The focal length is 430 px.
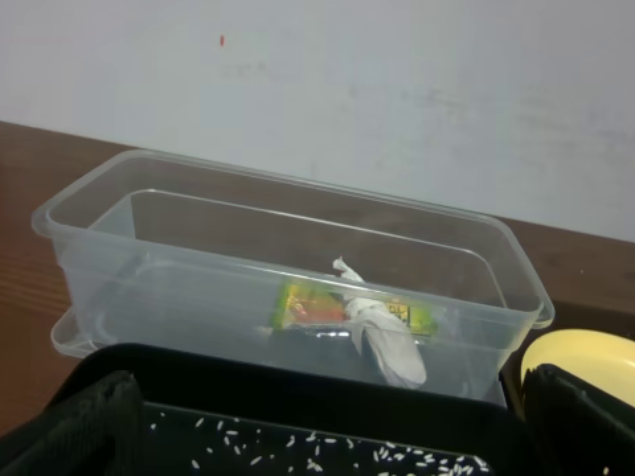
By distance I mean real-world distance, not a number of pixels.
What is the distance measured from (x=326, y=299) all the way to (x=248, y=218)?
146mm

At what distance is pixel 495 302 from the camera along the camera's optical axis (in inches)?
12.31

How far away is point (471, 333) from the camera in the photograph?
0.831 feet

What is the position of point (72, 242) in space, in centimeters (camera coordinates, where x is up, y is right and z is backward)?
(-0.3, -13.9, -24.7)

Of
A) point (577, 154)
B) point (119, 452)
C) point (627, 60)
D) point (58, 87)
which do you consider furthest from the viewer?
point (58, 87)

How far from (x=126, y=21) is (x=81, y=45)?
0.074 m

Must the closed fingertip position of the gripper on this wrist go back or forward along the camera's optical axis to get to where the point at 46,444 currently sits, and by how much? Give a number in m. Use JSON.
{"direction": "back", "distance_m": 0.029}

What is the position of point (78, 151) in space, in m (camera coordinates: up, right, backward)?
(0.117, -0.321, -0.584)

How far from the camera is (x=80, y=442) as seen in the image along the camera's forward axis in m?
0.074

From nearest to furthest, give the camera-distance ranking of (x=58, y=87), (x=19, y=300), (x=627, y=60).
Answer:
(x=19, y=300), (x=627, y=60), (x=58, y=87)

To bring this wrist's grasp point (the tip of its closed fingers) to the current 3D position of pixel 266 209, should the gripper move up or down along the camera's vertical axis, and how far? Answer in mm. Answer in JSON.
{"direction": "up", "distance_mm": 58}

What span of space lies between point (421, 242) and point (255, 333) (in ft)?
0.537

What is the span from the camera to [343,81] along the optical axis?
54.7cm

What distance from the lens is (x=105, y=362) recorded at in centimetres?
25.2

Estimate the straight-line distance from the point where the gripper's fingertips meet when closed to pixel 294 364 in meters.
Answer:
0.196

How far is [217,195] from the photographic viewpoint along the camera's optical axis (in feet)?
1.195

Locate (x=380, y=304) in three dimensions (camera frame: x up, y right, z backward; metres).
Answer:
(-0.039, 0.037, -0.249)

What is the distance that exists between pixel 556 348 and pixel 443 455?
6.02 inches

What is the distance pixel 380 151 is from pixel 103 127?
395mm

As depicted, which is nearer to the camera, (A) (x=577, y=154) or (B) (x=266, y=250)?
(B) (x=266, y=250)

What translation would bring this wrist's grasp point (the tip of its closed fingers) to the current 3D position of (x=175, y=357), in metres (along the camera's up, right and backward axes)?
(-0.038, -0.087, -0.163)

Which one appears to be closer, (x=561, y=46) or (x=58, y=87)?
(x=561, y=46)

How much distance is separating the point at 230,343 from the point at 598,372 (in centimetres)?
30.1

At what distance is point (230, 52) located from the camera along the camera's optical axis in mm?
548

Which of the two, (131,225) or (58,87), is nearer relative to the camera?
(131,225)

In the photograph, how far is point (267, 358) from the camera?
0.931 ft

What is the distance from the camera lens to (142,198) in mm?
360
